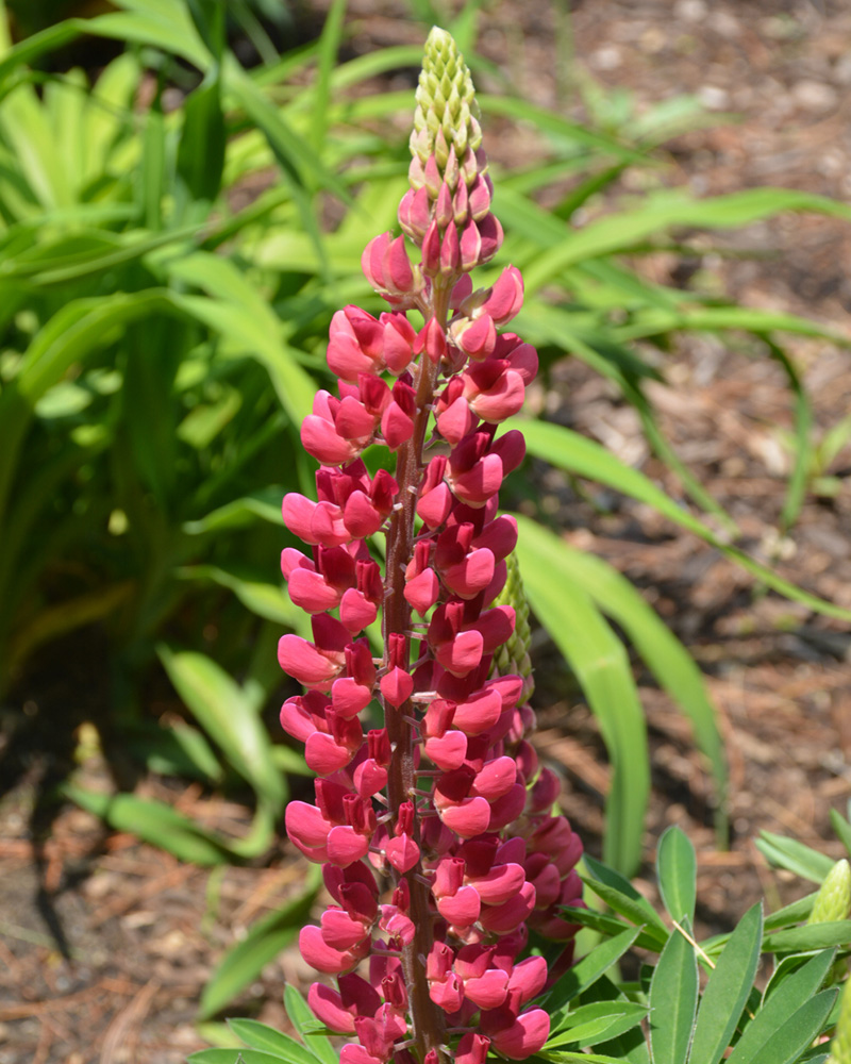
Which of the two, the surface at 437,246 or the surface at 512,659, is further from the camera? the surface at 512,659
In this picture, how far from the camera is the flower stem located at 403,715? 49.3 cm
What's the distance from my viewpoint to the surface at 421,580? 46.8 cm
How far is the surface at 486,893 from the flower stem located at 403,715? 5.8 cm
